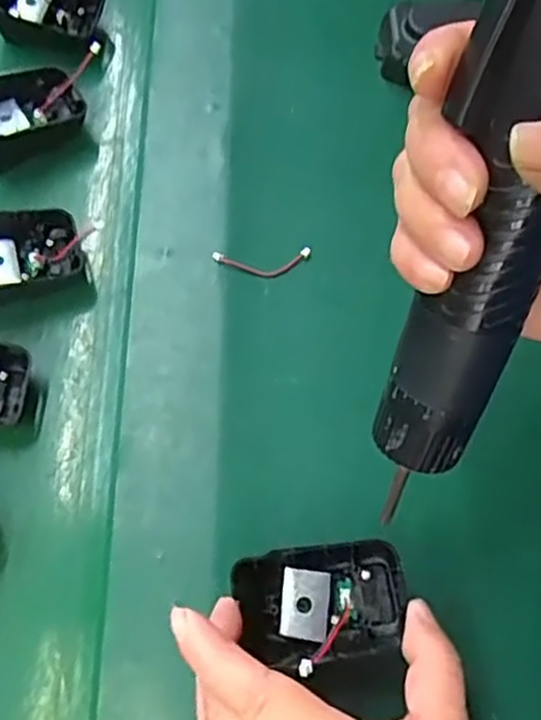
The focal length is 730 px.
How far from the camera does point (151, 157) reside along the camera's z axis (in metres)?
0.415

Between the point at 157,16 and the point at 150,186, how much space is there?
5.17 inches

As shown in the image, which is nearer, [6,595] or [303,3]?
[6,595]

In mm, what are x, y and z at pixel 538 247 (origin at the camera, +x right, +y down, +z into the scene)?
(75, -32, 205)

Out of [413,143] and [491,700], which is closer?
[413,143]

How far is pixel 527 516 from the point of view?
1.153ft

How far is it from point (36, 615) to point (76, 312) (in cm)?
15.5

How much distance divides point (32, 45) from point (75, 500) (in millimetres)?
279

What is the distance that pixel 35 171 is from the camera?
0.422m

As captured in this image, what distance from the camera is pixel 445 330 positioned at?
22.7cm

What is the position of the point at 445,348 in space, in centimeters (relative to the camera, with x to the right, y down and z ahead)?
(5.5, -0.4, 23.0)

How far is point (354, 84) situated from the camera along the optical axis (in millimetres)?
438

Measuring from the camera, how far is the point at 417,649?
281 mm

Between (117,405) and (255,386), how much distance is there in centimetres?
7.0

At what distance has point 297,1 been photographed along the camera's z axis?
457mm

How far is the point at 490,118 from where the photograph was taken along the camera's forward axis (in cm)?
19.2

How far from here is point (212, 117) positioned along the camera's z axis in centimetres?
41.6

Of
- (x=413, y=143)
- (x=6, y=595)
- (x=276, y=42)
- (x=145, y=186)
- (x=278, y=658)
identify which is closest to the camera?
(x=413, y=143)

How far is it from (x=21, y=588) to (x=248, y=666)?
14.5cm

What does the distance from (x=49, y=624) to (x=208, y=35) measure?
1.157ft

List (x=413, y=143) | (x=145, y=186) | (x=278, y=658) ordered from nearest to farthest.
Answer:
(x=413, y=143)
(x=278, y=658)
(x=145, y=186)

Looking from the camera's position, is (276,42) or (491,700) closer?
(491,700)

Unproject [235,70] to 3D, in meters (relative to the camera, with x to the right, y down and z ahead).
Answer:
(-0.021, -0.175, 0.435)
